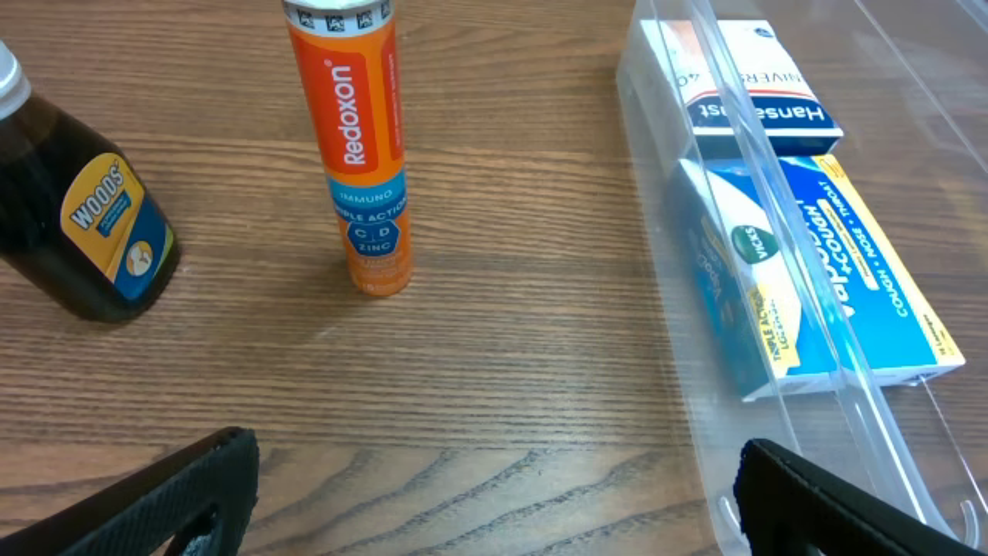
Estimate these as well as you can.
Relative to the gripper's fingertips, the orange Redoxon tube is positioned 0.036 metres left, 0.073 metres up and 0.063 metres forward.
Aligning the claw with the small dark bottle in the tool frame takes 0.139 metres left and 0.010 metres up.
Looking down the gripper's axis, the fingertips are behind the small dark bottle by 0.087 metres.
